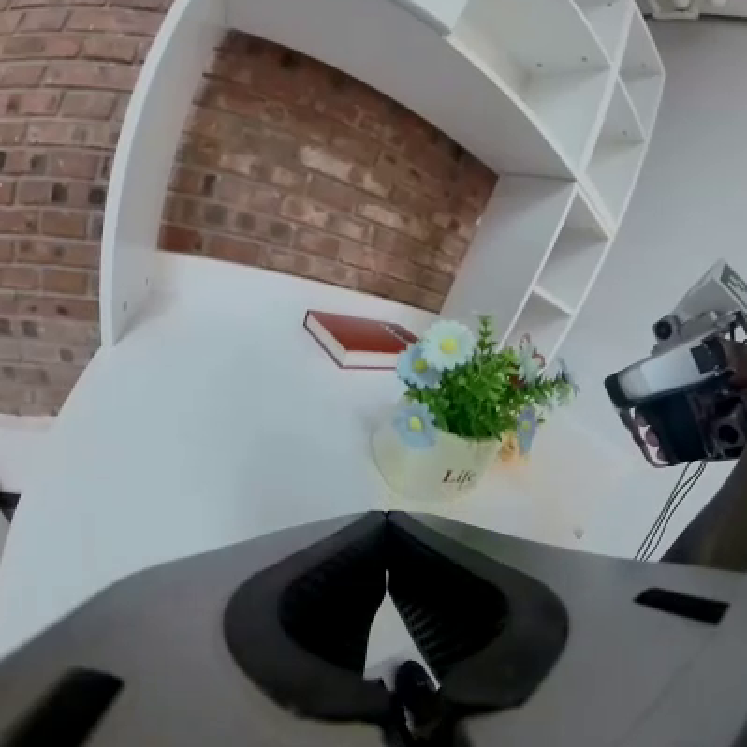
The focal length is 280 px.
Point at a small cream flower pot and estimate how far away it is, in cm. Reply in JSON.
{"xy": [442, 470], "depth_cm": 25.5}
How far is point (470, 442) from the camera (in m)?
0.245
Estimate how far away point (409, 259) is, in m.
0.759
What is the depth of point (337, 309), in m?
0.650
